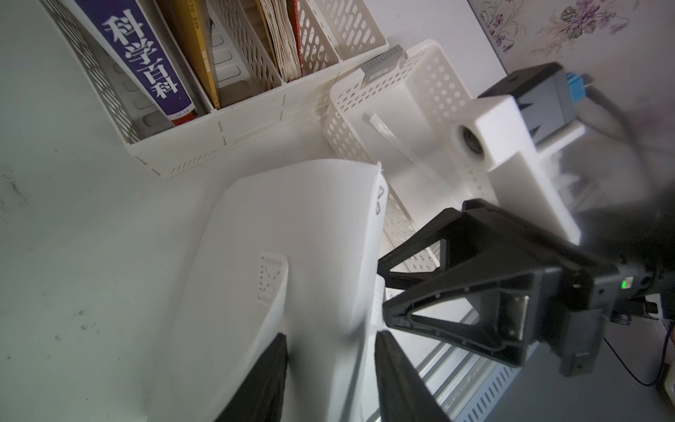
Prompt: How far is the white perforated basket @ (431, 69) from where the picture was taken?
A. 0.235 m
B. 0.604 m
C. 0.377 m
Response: C

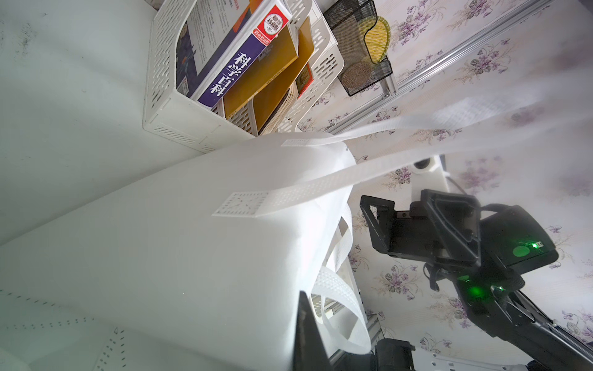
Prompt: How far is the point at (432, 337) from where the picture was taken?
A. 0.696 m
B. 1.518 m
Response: A

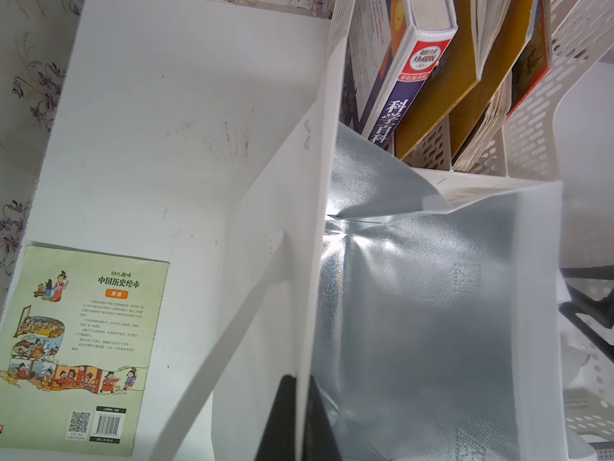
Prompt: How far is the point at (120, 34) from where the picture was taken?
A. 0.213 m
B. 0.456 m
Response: B

